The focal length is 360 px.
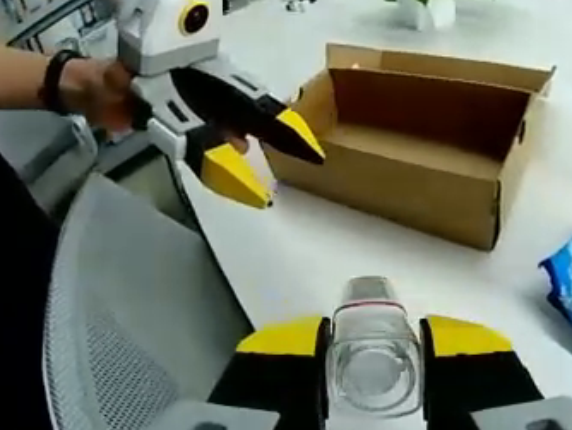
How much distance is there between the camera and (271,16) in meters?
1.247

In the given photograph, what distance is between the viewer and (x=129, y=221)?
362mm

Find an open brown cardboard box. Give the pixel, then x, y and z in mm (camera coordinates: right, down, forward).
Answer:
(417, 141), at (168, -94, 437)

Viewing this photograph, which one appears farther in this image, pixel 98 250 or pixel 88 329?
pixel 98 250

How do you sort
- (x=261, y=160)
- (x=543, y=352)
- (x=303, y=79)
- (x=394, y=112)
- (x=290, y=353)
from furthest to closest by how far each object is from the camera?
(x=303, y=79)
(x=261, y=160)
(x=394, y=112)
(x=543, y=352)
(x=290, y=353)

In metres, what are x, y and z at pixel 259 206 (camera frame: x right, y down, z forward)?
(-0.016, -0.005, 0.219)

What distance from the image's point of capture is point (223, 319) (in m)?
0.359

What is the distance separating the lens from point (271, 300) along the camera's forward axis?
34.9cm

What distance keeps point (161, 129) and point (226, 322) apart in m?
0.211

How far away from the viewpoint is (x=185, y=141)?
0.224 meters

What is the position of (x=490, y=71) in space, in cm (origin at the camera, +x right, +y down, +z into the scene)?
(30.0, -21.3, 44.4)

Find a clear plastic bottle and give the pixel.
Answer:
(375,358)

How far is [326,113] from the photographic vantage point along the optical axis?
19.78 inches

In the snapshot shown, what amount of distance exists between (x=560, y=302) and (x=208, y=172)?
26.9 cm

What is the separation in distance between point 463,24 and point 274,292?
2.430ft

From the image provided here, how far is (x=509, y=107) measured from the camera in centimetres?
32.6

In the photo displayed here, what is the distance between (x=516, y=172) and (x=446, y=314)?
0.500ft

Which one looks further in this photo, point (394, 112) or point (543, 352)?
point (394, 112)

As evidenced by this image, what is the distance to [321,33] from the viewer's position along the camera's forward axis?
88.9 centimetres
